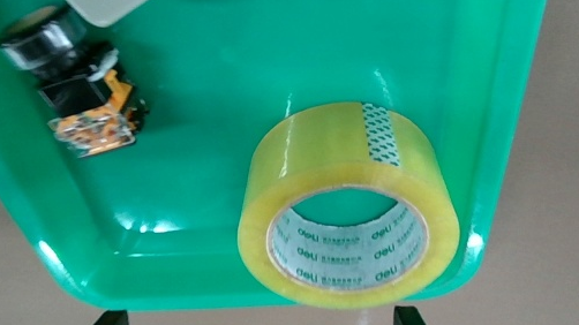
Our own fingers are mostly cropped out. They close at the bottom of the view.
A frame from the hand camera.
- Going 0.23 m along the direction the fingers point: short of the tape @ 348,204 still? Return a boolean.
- False
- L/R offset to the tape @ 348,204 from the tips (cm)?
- Right: 4.5 cm
